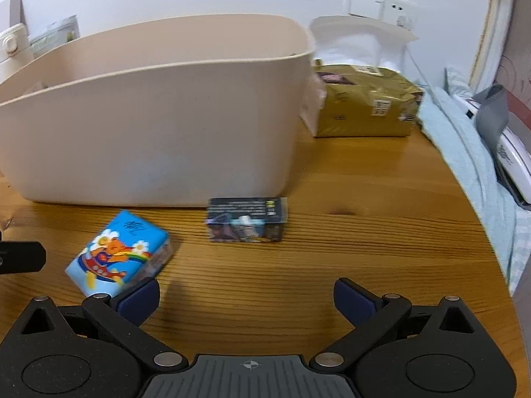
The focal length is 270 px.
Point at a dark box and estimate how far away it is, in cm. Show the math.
Pixel: (239, 219)
Endpoints: (206, 220), (286, 220)
Size in the image = 286 - 206 = 80 px
Real size ≈ 5.1 cm
Distance from the camera = focal length · real size / size in the image = 270 · 5.1 / 80 = 17.2 cm
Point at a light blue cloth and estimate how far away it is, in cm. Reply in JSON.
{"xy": [463, 145], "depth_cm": 28.8}
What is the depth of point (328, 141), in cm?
27.2
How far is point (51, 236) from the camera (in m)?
0.189
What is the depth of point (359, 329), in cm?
7.0
